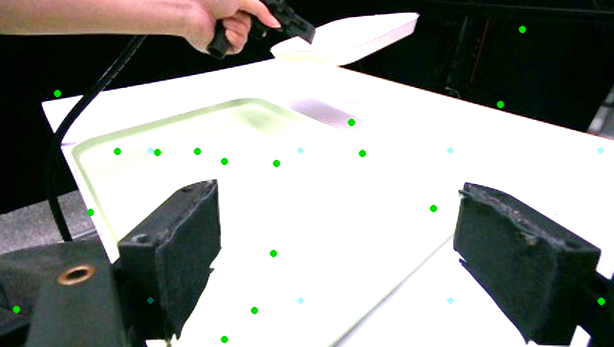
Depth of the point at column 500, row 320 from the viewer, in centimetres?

19.6 centimeters

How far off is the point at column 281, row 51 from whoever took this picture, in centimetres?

39.3 centimeters

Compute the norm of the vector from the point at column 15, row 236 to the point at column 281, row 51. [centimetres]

119.8 centimeters

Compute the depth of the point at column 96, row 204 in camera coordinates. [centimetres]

28.2 centimeters

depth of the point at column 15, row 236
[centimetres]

104.2 centimeters

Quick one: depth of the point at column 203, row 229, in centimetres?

8.2 centimeters

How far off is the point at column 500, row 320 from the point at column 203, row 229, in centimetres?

20.3 centimeters

